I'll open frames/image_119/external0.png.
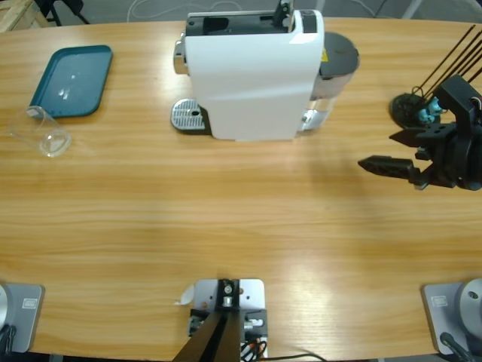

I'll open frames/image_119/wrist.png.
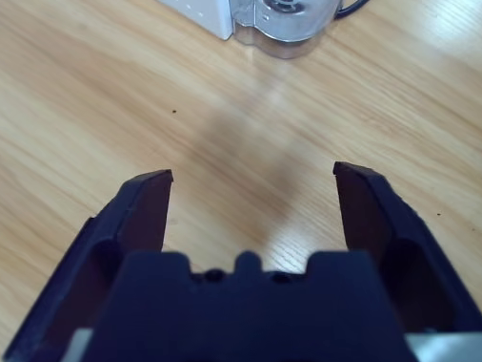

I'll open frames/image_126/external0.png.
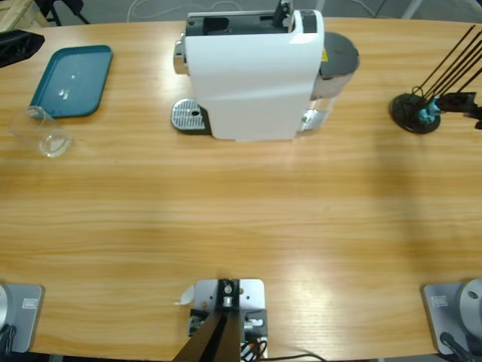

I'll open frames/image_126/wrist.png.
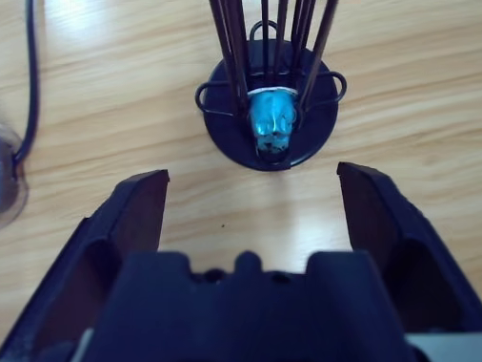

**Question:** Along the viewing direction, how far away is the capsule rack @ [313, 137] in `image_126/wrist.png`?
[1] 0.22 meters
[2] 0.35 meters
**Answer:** [1]

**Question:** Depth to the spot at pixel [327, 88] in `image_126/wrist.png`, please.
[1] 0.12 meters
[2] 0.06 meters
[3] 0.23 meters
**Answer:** [3]

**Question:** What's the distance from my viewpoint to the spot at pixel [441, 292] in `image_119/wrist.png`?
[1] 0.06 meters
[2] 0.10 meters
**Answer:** [1]

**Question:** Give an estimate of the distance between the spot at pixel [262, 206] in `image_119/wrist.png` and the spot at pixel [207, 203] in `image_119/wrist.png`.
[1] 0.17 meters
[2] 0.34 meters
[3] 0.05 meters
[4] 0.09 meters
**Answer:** [3]

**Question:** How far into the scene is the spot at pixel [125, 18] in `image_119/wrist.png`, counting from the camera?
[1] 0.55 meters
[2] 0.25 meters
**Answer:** [2]

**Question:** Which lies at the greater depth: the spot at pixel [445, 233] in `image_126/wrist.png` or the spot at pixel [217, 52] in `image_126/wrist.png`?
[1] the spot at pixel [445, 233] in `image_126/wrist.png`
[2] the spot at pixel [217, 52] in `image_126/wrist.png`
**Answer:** [2]

